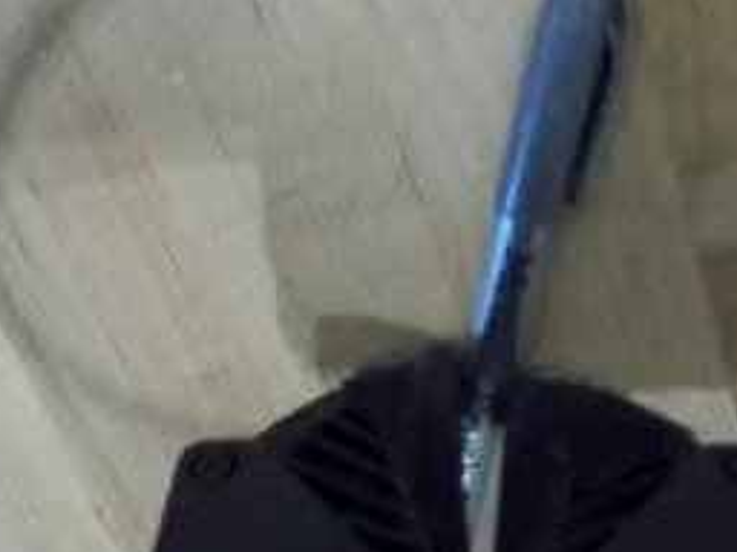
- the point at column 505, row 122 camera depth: 7.2 in
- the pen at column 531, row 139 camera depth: 7.2 in
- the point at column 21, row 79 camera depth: 7.7 in
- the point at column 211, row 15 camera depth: 7.3 in
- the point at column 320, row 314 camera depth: 8.1 in
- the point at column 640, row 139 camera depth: 7.1 in
